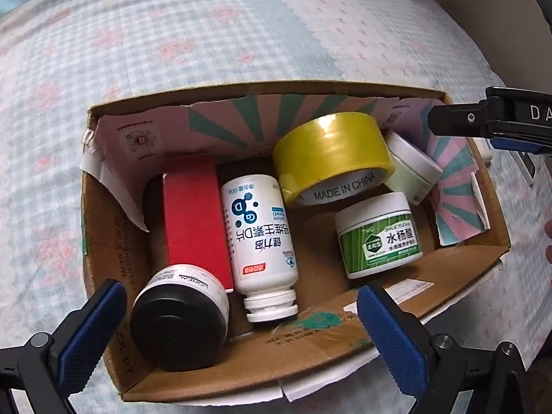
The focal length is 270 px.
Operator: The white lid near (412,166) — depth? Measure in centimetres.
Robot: I'd estimate 21.9 centimetres.
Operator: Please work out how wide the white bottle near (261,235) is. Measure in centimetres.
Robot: My estimate is 4.7 centimetres.
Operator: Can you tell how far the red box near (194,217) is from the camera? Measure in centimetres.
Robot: 19.7 centimetres from the camera.
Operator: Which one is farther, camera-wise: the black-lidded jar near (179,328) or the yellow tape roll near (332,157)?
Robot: The yellow tape roll is the farther one.
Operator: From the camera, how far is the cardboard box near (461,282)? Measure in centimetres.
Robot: The cardboard box near (461,282) sits about 14.9 centimetres away.
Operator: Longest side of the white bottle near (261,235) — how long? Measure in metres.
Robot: Roughly 0.109 metres at its longest.
